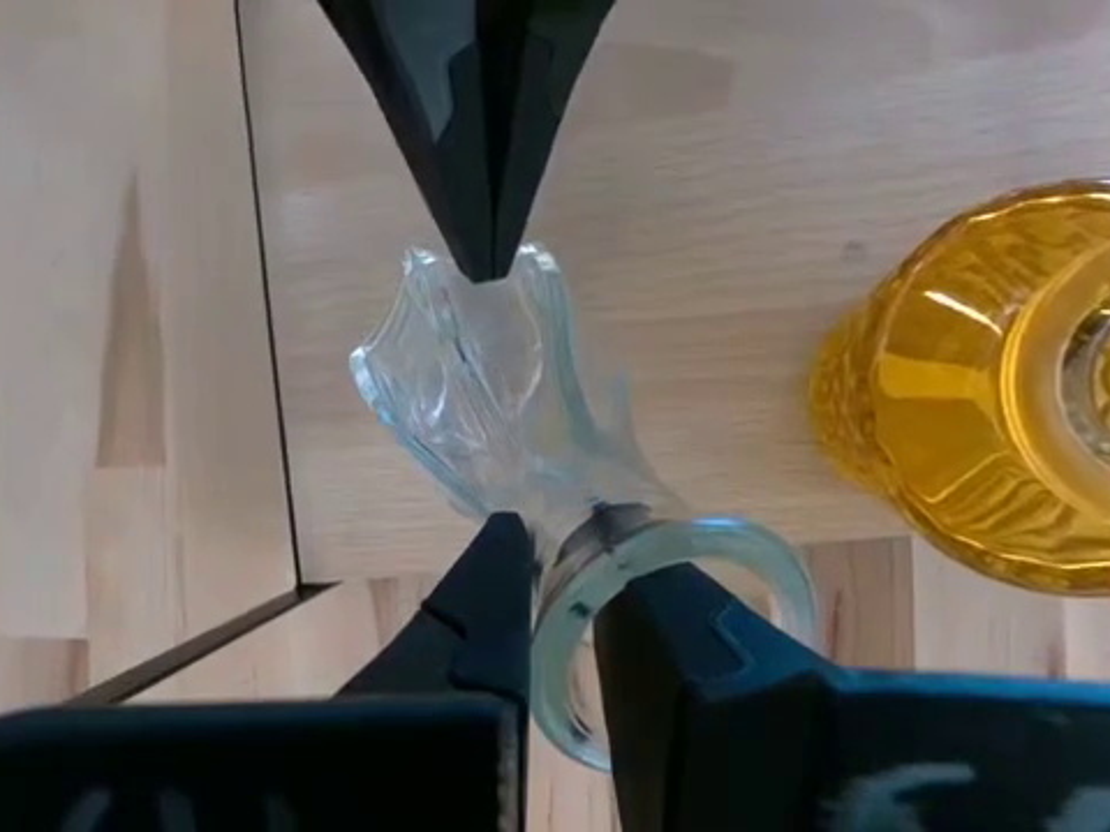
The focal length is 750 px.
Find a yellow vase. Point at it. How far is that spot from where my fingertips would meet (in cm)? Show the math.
Where the fingertips would meet: at (556, 544), depth ~ 10.9 cm
Yellow vase: at (1011, 384), depth ~ 11.6 cm
Ahead = object depth - fingertip depth = 11.6 - 10.9 = 0.7 cm
Right of the fingertips ~ 7.1 cm
Down from the fingertips ~ -2.3 cm
Straight-line distance = sqrt(ahead**2 + right**2 + down**2) = sqrt(0.7**2 + 7.1**2 + (-2.3)**2) = 7.5 cm
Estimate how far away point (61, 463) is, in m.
0.305
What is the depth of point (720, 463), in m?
0.213
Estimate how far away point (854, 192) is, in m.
0.206
